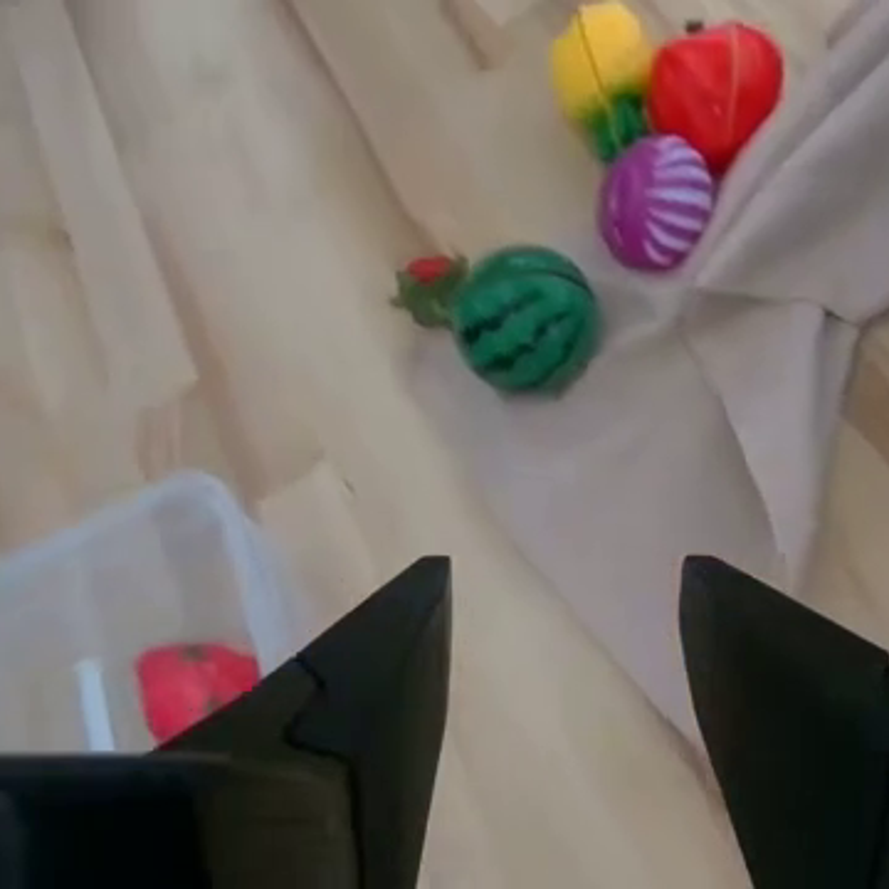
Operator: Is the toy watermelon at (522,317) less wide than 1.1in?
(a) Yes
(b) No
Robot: b
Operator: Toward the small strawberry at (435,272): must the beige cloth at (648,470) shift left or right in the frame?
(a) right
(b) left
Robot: b
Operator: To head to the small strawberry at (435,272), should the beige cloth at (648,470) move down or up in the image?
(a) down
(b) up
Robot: b
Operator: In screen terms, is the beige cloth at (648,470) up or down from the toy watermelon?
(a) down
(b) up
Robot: a
